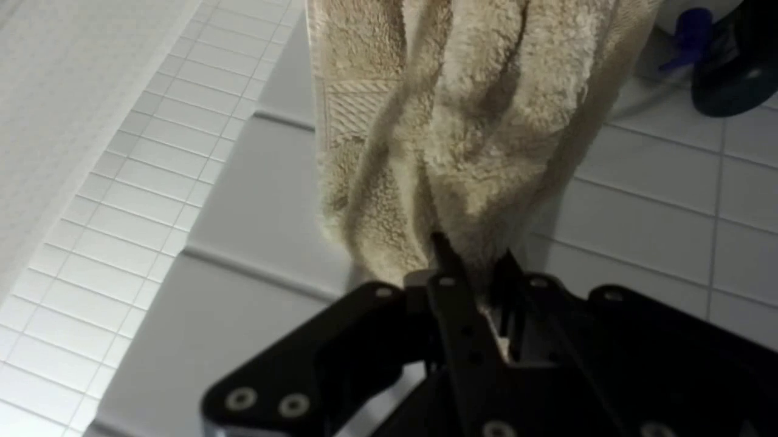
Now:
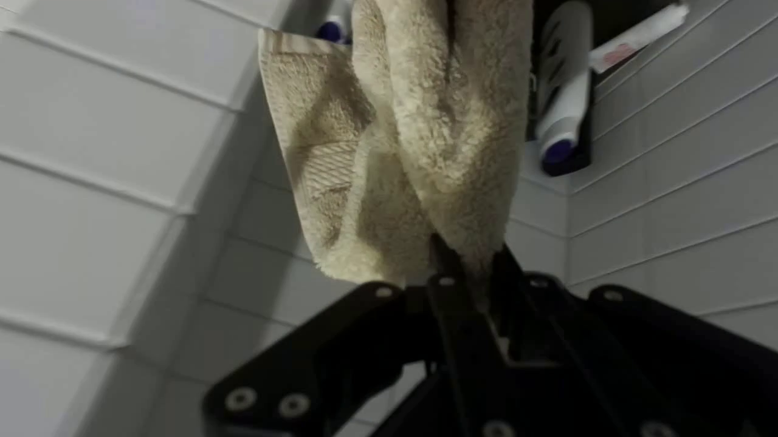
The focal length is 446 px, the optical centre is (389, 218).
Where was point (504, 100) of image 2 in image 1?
moved
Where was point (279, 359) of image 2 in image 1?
on the gripper
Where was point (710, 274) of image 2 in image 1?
out of view
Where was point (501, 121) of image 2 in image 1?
moved
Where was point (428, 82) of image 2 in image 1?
moved
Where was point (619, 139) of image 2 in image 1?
out of view
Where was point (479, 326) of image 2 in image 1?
on the gripper
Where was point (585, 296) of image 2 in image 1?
on the gripper
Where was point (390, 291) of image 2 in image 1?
on the gripper
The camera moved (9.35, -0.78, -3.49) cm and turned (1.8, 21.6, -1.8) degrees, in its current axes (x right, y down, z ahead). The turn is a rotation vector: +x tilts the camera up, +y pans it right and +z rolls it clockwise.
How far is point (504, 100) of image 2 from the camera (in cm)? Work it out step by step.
Same point in image 1: it moved, so can't triangulate
Estimated depth ≈ 15.2 cm
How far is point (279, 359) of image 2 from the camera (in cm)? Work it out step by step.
Same point in image 1: it moves with the camera, so can't triangulate
Estimated depth ≈ 9.3 cm
